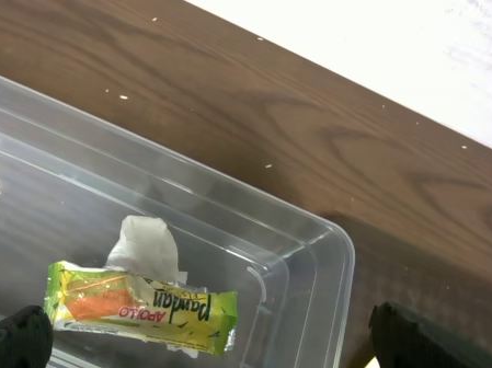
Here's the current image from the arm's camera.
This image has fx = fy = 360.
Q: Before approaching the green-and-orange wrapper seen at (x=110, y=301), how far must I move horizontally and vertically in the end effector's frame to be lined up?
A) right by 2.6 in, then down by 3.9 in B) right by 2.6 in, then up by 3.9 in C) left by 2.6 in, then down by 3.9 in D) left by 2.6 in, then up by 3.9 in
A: C)
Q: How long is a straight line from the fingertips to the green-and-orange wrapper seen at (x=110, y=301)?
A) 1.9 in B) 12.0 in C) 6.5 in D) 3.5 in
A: C)
